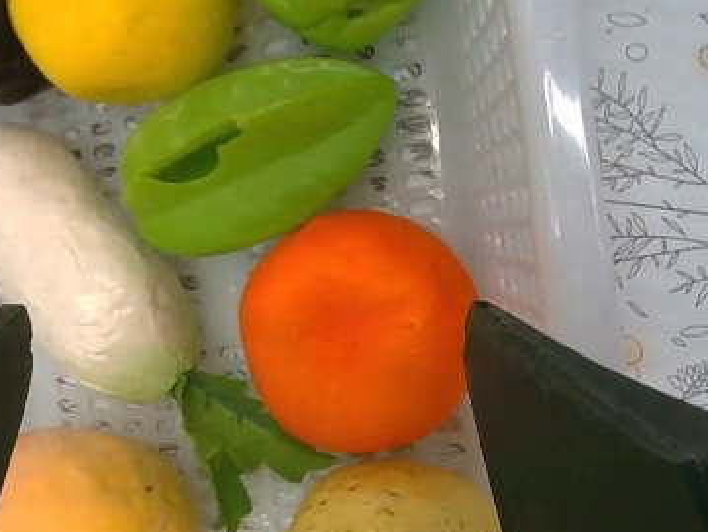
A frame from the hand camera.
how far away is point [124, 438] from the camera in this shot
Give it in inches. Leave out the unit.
10
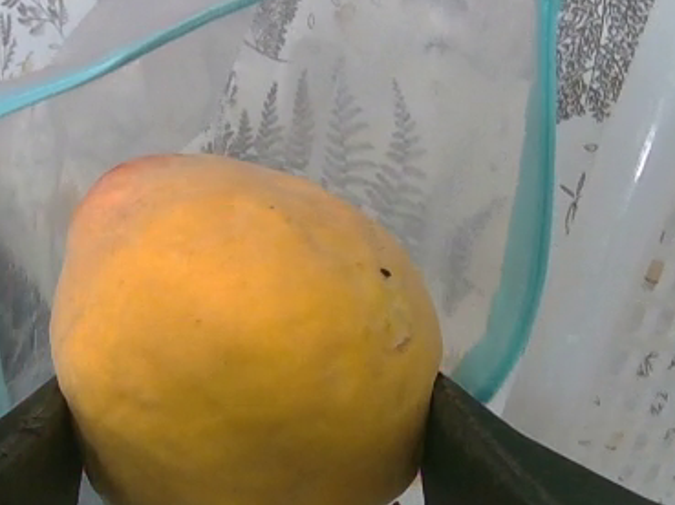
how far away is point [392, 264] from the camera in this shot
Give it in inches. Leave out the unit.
5
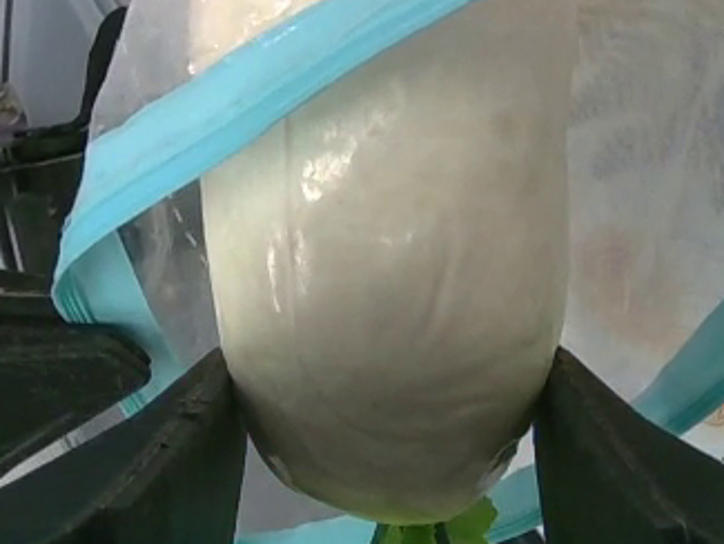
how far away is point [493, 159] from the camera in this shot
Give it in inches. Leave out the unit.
4
